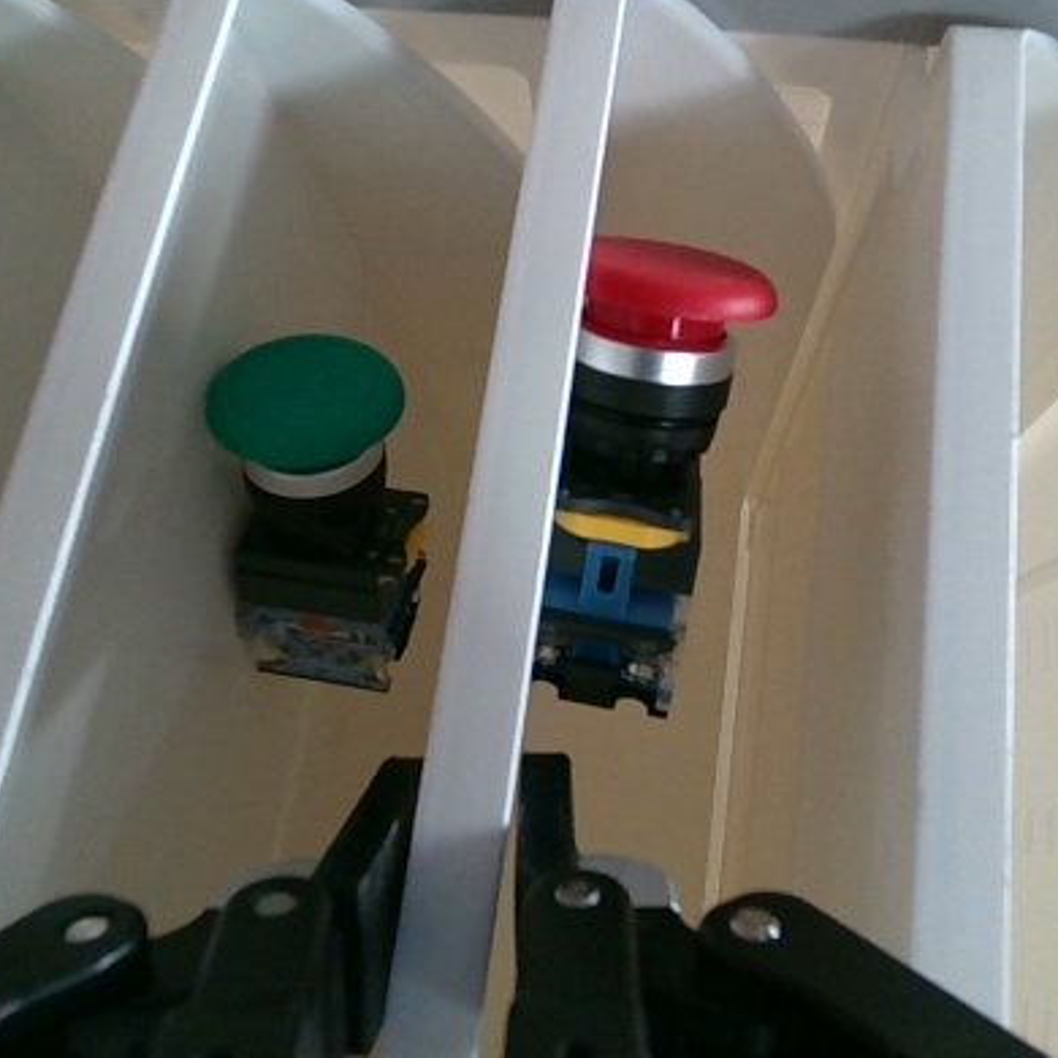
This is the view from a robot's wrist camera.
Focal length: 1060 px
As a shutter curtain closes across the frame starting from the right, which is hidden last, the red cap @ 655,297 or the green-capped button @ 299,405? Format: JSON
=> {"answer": "the green-capped button"}
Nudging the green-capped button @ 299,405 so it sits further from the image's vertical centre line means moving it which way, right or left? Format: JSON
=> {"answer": "left"}
